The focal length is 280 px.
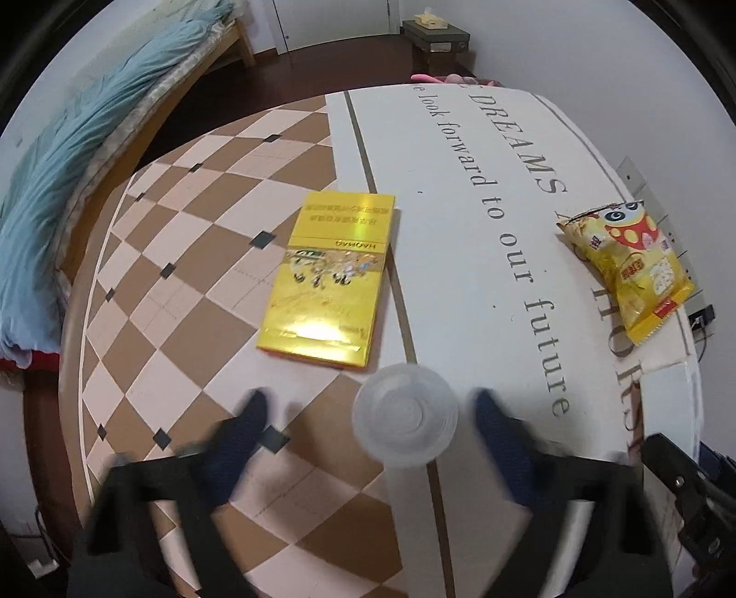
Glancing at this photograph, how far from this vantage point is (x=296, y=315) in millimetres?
134

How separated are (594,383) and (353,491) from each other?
0.470 ft

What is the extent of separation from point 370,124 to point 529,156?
138mm

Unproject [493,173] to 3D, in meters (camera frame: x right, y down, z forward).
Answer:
(0.090, -0.102, 0.174)

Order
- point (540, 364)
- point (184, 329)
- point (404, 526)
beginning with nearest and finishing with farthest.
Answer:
point (404, 526)
point (540, 364)
point (184, 329)

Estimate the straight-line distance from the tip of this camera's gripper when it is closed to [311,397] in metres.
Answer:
0.030

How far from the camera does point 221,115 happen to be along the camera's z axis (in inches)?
40.93

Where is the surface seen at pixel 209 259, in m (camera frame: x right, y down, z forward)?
(-0.110, -0.036, 0.168)

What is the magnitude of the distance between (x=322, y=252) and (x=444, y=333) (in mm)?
76

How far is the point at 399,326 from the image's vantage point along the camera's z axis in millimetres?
142

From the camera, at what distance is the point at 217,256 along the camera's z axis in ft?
0.553

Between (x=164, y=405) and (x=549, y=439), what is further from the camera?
(x=164, y=405)

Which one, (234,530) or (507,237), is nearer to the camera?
(234,530)

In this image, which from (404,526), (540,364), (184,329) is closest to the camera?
(404,526)

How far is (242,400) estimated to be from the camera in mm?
135

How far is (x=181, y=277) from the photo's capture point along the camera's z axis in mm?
167

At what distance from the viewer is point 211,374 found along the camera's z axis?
0.464ft

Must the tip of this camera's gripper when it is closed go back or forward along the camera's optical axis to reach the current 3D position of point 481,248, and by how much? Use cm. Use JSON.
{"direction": "forward", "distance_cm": 2.3}

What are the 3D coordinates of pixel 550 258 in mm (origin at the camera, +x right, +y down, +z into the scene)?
(112, -34, 148)

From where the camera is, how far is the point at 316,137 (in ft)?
0.665

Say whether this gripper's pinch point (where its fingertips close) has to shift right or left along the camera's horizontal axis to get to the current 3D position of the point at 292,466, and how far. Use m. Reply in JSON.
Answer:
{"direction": "left", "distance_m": 0.039}

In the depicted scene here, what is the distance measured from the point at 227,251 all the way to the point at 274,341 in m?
0.084

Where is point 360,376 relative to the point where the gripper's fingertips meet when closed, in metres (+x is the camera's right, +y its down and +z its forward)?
(-0.005, -0.004, 0.005)

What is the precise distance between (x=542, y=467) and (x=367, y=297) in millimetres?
103

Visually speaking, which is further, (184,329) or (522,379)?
(184,329)

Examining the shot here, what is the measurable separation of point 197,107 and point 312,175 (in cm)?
181.7

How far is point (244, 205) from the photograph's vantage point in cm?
18.2
